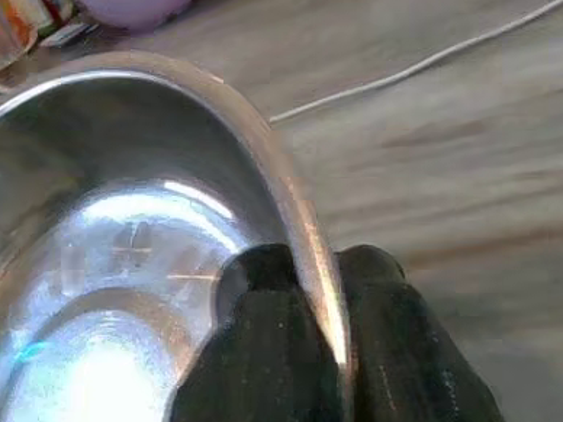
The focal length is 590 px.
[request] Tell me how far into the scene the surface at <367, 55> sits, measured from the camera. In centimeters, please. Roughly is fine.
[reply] 30 centimeters
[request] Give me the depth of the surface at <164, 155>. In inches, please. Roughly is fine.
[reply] 5 inches
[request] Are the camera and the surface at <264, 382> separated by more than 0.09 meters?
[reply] no
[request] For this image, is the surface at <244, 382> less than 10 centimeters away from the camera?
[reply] yes
